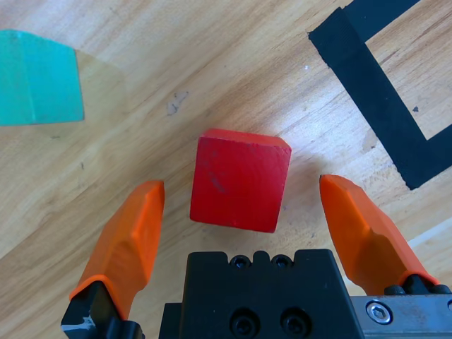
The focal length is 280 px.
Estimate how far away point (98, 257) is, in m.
0.093
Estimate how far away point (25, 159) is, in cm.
17.3
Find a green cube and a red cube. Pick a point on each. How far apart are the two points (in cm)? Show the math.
Green cube: pixel (37, 79), depth: about 12.6 cm
Red cube: pixel (240, 180), depth: about 12.1 cm
Offset in the image plane: about 10.3 cm
Depth offset = 12.6 - 12.1 = 0.5 cm
Distance = sqrt(offset in the image plane^2 + depth offset^2) = sqrt(10.3^2 + 0.5^2) = 10.3 cm
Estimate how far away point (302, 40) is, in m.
0.143
